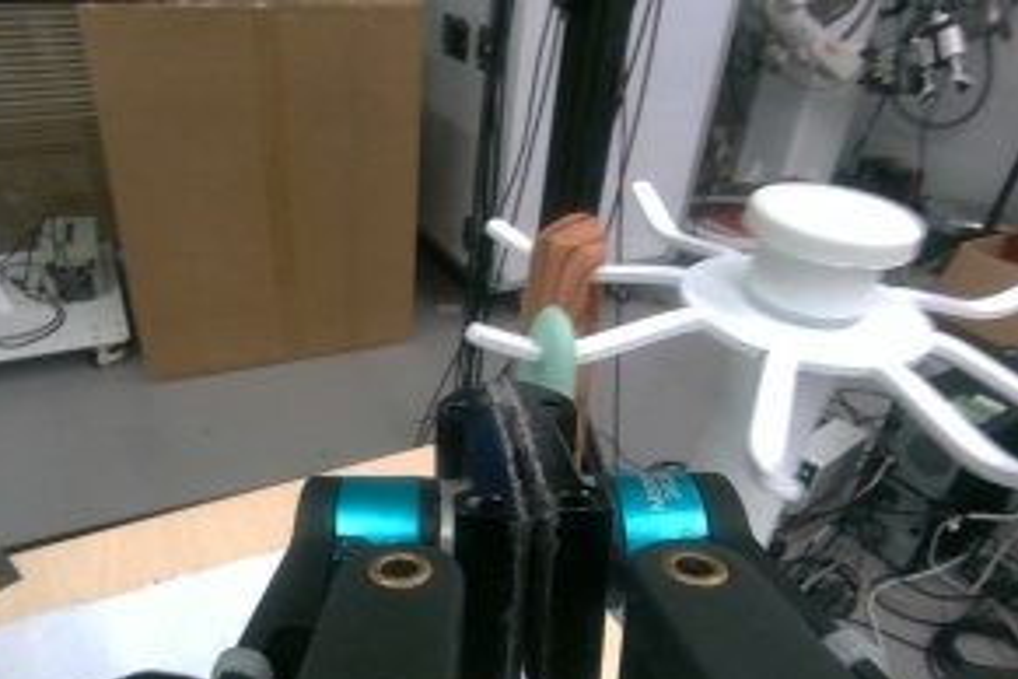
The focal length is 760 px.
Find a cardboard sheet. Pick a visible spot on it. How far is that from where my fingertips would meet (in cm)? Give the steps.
Where the fingertips would meet: at (480, 475), depth ≈ 11.2 cm
Cardboard sheet: at (257, 173), depth ≈ 178.9 cm
Forward = object depth - fingertip depth = 178.9 - 11.2 = 167.7 cm
Right of the fingertips ≈ -39.2 cm
Down from the fingertips ≈ -59.0 cm
Total distance = √(forward² + right² + down²) = √(167.7² + (-39.2)² + (-59.0)²) = 182.0 cm
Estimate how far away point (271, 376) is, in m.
2.02
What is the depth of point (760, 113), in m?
2.76
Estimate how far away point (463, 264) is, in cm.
237.3
